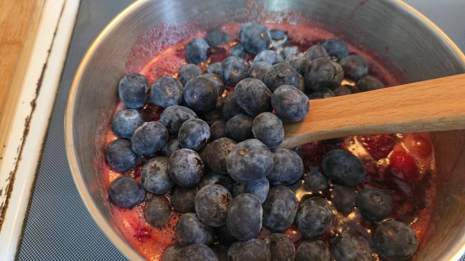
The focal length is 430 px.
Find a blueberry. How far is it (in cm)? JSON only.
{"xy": [249, 161], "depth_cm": 15.3}
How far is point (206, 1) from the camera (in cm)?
22.4
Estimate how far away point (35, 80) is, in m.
0.211
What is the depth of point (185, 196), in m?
0.169
